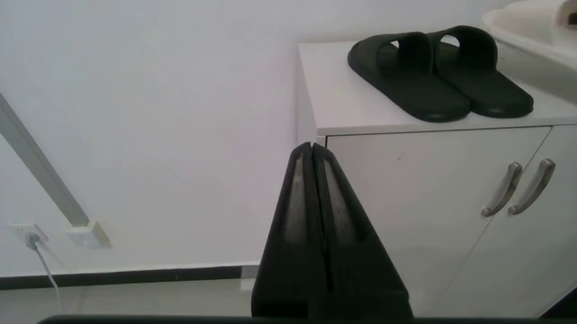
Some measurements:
the surface at [261, 57] depth value: 49.5 cm
less depth (the surface at [53, 32] vs the surface at [360, 79]): the surface at [360, 79]
the surface at [572, 152] z distance from camera: 32.0 cm
3D distance between the surface at [360, 79] and the surface at [427, 30]: 23.6 cm
nearer the camera, the surface at [460, 212] or the surface at [229, 275]: the surface at [460, 212]
3D distance between the surface at [572, 152] and the surface at [261, 57]: 43.3 cm
the surface at [427, 30] camera range: 48.6 cm
